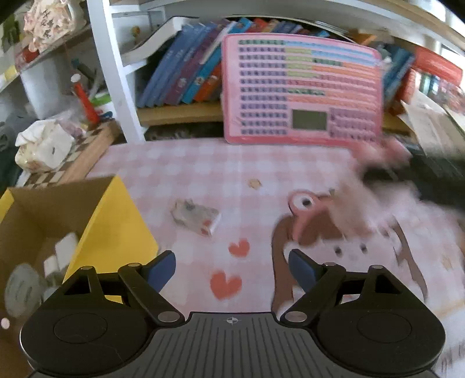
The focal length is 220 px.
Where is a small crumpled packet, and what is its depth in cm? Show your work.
Pixel: (196, 217)
Endpoints: (189, 229), (200, 204)
Span in pixels = √((200 − 189)² + (229 − 204)²) = 27 px
Physical span ≈ 3.5 cm
Depth = focal length × physical span / span in pixels = 220 × 3.5 / 27 = 28.5 cm
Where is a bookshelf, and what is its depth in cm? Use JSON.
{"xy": [180, 81], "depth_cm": 42.5}
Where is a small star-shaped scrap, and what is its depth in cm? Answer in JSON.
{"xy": [255, 183], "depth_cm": 32.4}
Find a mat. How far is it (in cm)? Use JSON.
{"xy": [232, 174], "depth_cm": 34.0}
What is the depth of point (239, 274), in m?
0.23
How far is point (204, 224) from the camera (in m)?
0.26
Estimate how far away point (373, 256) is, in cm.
22.2
